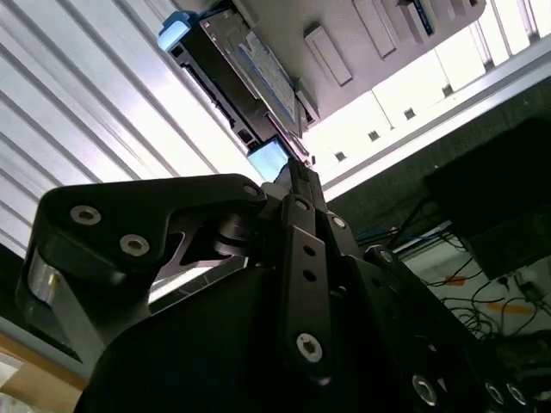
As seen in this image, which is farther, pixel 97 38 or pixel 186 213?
pixel 97 38

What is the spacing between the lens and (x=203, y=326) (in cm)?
6.7

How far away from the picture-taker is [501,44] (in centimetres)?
30.0

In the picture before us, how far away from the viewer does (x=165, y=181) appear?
98 millimetres

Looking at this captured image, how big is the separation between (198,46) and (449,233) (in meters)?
1.29

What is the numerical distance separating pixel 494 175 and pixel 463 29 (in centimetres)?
96.3

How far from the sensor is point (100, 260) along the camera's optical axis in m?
0.07

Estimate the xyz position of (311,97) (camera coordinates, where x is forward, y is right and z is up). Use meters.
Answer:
(0.319, 0.034, 0.100)

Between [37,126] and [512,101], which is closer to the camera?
[37,126]

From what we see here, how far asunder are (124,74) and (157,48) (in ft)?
0.14

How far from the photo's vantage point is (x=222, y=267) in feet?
0.36

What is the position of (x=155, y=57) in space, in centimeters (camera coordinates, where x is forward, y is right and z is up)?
(31.2, -11.0, 13.6)

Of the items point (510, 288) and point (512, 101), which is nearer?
point (512, 101)

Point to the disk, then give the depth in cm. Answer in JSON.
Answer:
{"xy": [250, 72], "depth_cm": 19.0}

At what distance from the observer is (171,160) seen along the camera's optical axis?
1.209 feet

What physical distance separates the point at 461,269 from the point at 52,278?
1533 millimetres

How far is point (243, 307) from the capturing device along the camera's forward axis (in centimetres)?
7.5

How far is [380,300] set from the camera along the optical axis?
0.283ft
